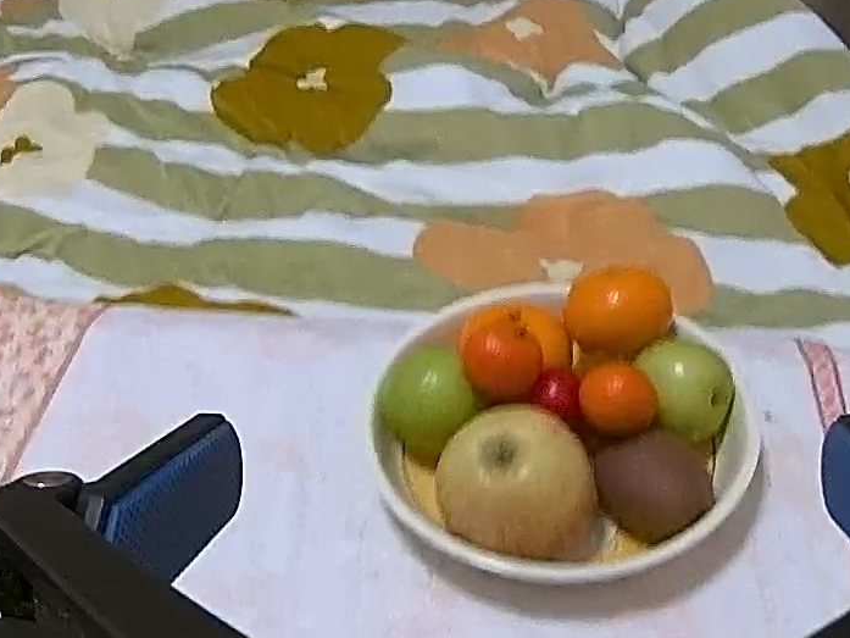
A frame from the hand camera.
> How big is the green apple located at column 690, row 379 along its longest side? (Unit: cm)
Roughly 5.7 centimetres.
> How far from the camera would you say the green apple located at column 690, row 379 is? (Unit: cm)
Roughly 44.4 centimetres.
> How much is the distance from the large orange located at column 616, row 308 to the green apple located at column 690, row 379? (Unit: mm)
Roughly 57 millimetres.
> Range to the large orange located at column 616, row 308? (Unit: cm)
Roughly 47.5 centimetres.
